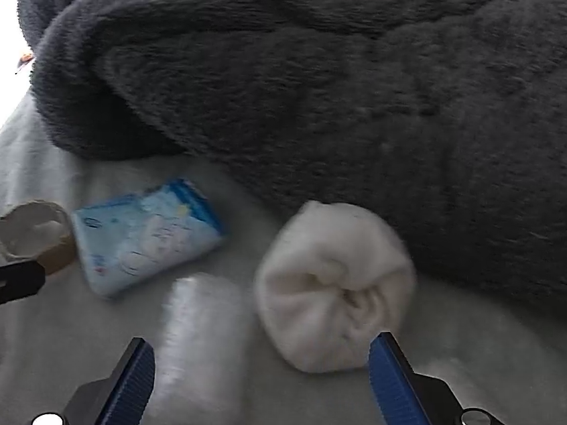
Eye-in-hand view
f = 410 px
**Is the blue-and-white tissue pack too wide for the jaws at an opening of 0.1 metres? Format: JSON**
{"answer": false}

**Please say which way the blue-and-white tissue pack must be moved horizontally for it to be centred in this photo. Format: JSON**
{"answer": "right"}

